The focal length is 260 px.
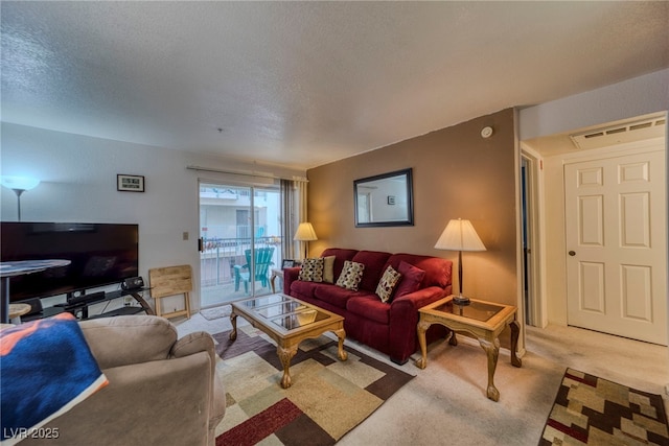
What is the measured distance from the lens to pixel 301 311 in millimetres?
2598

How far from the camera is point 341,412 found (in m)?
1.72

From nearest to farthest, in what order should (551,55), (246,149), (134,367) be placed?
(134,367) < (551,55) < (246,149)

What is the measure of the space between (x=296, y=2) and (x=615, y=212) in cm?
359

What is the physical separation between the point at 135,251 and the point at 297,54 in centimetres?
308

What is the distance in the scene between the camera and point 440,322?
2.16 m

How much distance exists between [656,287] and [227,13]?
4.23 metres

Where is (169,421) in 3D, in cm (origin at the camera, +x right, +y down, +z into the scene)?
(-59, 71, 93)

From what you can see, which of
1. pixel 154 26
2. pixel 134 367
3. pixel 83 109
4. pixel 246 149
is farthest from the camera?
pixel 246 149

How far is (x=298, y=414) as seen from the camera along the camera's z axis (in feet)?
5.60

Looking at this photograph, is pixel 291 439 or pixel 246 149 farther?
pixel 246 149

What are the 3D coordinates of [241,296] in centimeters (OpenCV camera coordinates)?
(-157, 124, 444)

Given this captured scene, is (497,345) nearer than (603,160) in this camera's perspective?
Yes

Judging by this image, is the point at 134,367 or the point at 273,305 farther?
the point at 273,305

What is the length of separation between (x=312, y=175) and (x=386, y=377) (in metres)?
3.63

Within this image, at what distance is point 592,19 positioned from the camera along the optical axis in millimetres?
1410

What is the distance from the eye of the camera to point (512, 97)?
2250mm

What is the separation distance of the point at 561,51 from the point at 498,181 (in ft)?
3.65

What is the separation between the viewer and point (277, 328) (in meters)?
2.15

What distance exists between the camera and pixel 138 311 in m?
2.99

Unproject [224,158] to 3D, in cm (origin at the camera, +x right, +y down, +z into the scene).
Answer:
(-173, -102, 411)

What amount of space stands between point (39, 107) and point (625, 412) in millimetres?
5066

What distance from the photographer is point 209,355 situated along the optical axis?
1097 mm
